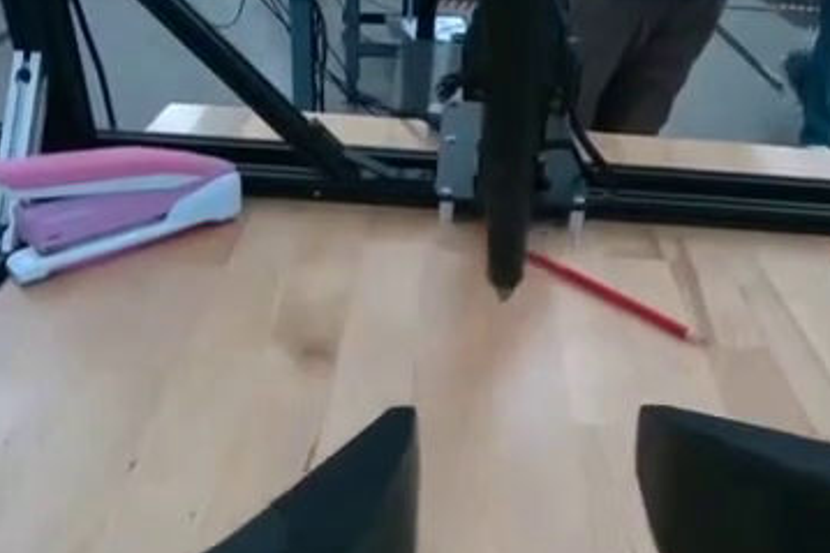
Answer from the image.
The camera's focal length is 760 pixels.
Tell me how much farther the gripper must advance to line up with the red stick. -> The red stick: 0.427 metres.
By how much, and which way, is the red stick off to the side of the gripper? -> It's 0.073 metres to the right.
